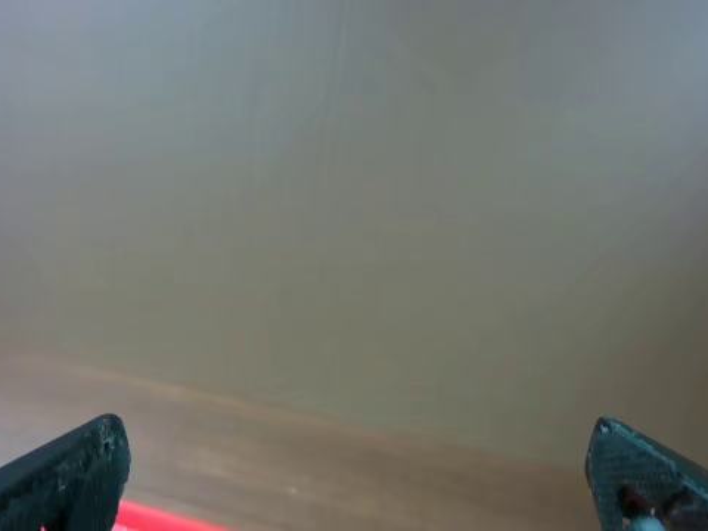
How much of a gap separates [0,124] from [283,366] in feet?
1.812

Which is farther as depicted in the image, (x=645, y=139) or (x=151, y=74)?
(x=151, y=74)

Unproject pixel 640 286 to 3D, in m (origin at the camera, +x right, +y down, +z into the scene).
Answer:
(0.336, 0.025, 0.554)

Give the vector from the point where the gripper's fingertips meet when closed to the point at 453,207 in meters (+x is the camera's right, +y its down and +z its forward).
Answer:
(0.121, -0.106, 0.491)

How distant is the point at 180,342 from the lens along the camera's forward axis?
703mm

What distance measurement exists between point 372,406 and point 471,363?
147 mm

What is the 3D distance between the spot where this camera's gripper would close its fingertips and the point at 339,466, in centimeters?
51.5

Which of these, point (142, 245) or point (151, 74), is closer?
point (151, 74)

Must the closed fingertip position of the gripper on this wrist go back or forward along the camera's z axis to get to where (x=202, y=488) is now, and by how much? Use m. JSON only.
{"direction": "forward", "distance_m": 0.399}

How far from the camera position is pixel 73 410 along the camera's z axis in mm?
614

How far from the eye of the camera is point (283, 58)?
0.593m

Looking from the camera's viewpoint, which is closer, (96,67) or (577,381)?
(577,381)

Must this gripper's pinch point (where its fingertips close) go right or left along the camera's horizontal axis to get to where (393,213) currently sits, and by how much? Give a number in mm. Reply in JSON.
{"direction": "right", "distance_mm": 49}

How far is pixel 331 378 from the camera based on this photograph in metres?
0.660

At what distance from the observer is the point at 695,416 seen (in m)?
0.563

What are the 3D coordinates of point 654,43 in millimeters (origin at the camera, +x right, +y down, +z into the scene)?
(325, -240, 509)

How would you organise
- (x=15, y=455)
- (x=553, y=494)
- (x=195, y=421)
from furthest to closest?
(x=195, y=421)
(x=553, y=494)
(x=15, y=455)

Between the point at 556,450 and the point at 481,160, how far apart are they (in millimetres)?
380

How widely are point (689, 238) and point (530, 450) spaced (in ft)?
1.052

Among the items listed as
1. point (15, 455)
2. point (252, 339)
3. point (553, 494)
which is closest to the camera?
point (15, 455)

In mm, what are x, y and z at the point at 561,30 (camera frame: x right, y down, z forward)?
(230, -262, 525)

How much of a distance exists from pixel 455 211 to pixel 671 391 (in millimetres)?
337

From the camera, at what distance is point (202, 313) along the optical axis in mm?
688

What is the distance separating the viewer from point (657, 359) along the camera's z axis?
22.16 inches

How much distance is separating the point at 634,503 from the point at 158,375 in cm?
73.5

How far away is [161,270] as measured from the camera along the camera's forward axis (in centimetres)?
69.2

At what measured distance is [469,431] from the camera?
0.628 metres
